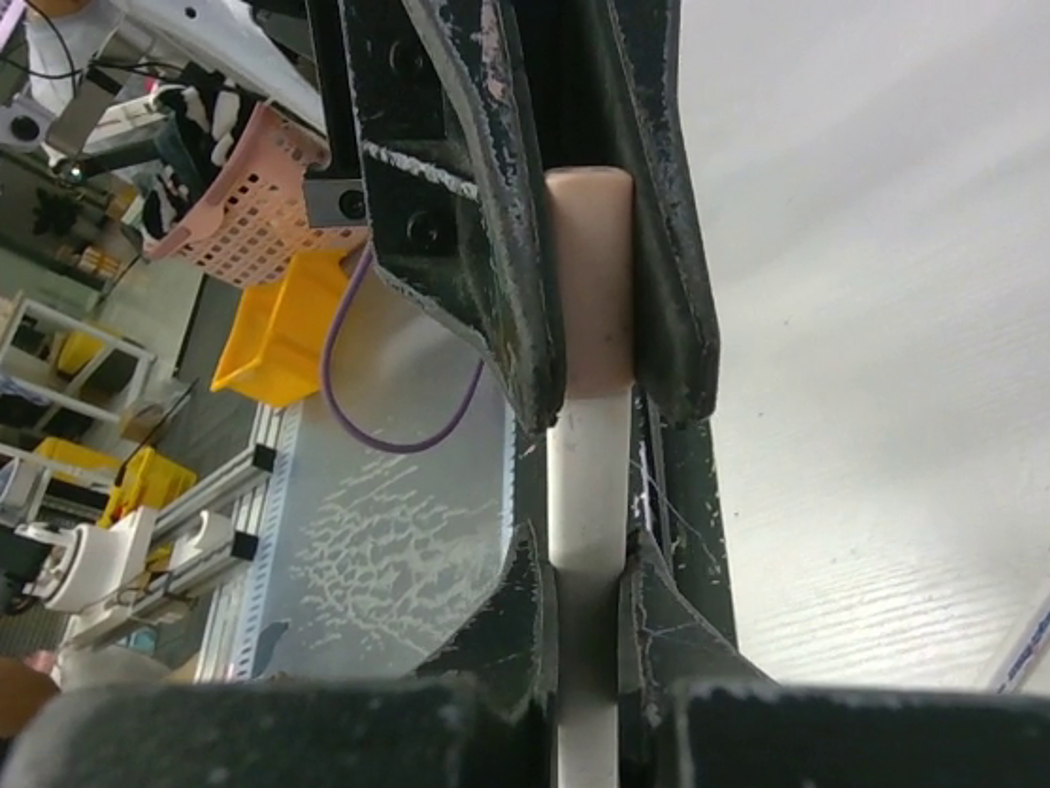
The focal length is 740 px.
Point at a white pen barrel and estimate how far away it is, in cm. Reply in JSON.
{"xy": [589, 198], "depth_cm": 9.1}
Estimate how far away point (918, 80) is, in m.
0.437
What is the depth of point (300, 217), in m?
0.841
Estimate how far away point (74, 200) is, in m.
4.650
